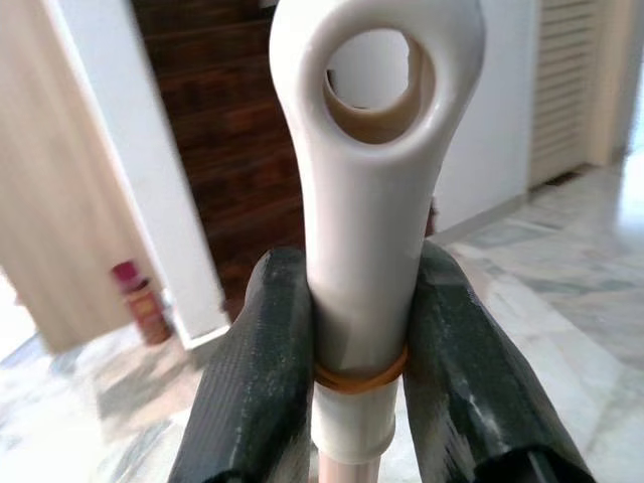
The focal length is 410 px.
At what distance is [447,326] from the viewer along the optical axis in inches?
2.52

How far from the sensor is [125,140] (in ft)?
3.363

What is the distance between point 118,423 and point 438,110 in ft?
4.512

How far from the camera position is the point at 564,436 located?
0.055 m

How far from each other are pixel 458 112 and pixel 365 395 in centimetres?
5.6

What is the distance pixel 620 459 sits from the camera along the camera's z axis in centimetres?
86.7

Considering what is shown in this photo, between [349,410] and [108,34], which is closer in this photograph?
[349,410]

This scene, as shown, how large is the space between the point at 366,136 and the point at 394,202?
0.037 ft

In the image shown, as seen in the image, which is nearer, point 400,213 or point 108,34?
point 400,213

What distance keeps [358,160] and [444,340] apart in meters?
0.030

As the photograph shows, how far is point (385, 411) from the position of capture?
0.303 ft

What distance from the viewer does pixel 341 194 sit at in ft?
0.201

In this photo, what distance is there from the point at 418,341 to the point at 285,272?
2.7 centimetres

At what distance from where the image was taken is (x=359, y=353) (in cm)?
7.8

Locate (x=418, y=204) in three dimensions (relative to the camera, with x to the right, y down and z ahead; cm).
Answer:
(1.5, -0.6, 6.6)

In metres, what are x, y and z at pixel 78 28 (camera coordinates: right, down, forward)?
(-0.550, -0.477, 0.927)

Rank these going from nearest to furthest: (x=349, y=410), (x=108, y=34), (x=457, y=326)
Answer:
(x=457, y=326), (x=349, y=410), (x=108, y=34)

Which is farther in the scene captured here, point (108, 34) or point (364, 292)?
point (108, 34)

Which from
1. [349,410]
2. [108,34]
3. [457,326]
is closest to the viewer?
[457,326]

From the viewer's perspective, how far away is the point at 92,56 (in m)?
0.949

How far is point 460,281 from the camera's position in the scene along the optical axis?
0.252 ft

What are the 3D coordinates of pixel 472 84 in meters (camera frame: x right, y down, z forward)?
(0.022, -0.024, 0.062)
